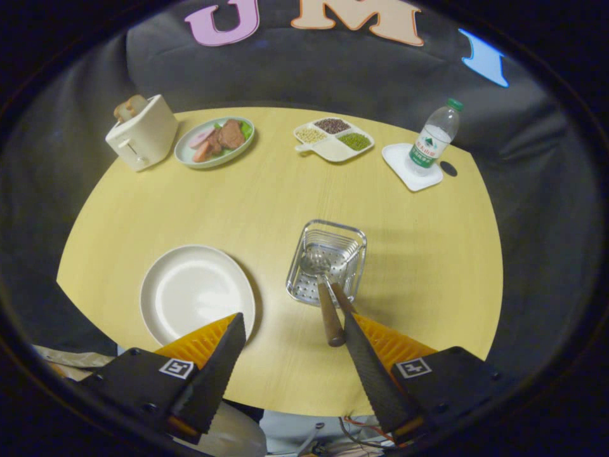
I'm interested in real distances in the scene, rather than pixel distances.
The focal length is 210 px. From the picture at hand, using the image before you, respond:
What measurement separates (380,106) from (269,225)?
51.4 cm

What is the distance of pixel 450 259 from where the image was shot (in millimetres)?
311

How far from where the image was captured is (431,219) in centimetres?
34.9

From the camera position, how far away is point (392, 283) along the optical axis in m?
0.298

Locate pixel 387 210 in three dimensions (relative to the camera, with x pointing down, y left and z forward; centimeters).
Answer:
(-3.9, -15.1, 35.8)

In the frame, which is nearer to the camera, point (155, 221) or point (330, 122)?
point (155, 221)

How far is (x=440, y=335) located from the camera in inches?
9.81

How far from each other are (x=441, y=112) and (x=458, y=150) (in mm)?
304

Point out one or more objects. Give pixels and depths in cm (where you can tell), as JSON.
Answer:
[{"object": "white coaster", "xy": [411, 166], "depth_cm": 38.0}, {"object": "round cream plate", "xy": [195, 292], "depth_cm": 28.5}, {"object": "cream toaster", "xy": [141, 133], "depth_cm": 31.7}, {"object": "water bottle", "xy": [433, 136]}, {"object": "wire cutlery holder", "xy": [332, 256]}]

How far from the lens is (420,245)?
0.326 meters

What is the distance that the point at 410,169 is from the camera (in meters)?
0.389

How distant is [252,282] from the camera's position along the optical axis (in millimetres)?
302

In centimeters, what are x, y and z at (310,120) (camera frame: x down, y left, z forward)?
(-33.7, -1.8, 49.4)

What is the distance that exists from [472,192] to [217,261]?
0.580 metres

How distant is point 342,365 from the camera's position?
0.238 meters

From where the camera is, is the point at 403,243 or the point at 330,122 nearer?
the point at 403,243

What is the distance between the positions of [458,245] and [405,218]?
0.132m

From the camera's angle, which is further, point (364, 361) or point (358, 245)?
point (358, 245)
